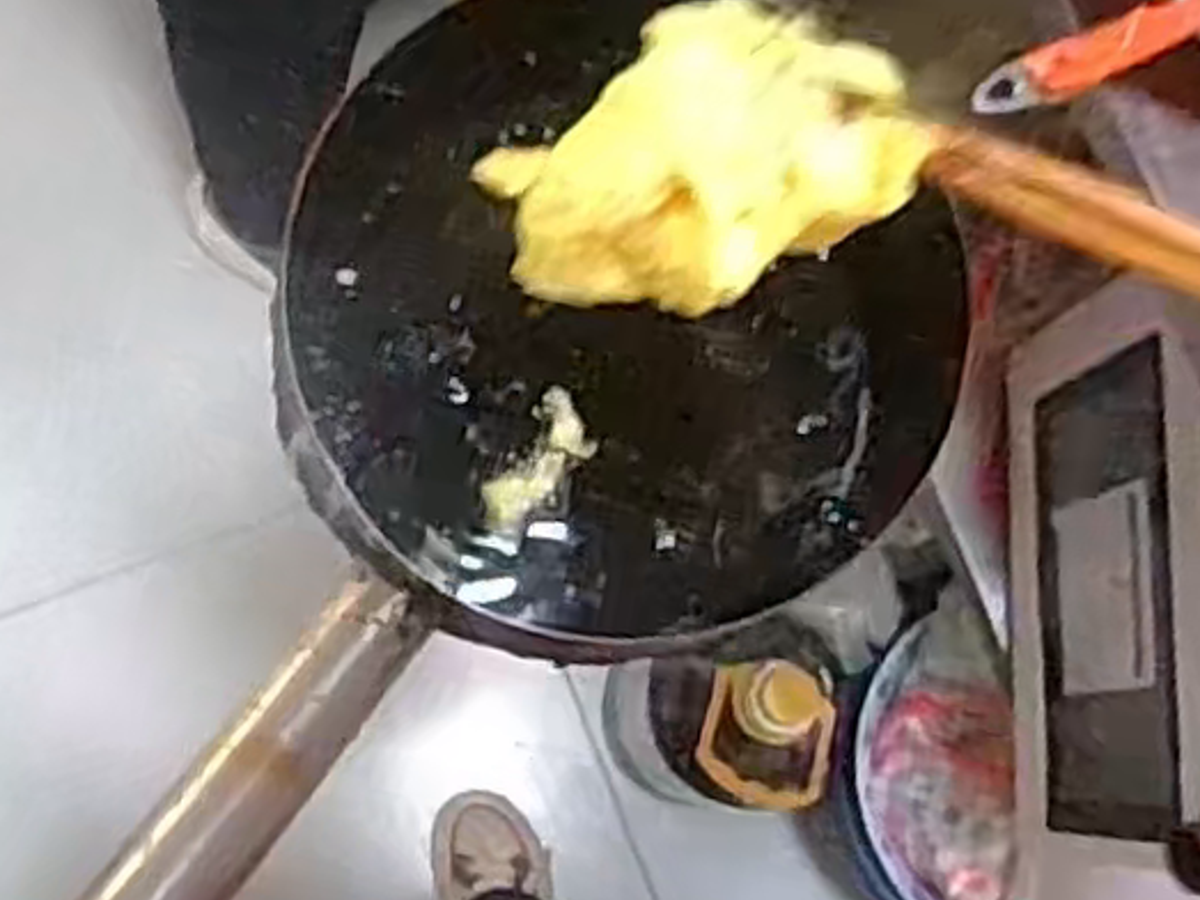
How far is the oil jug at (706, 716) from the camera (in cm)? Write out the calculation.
Endpoints: (601, 716), (840, 716)
Actual size ~ 19.3 cm
Size in pixels = 840 - 601 = 239 px
Focal length ~ 1500 px
Distance from the camera = focal length * actual size / size in pixels = 1500 * 19.3 / 239 = 121.1 cm
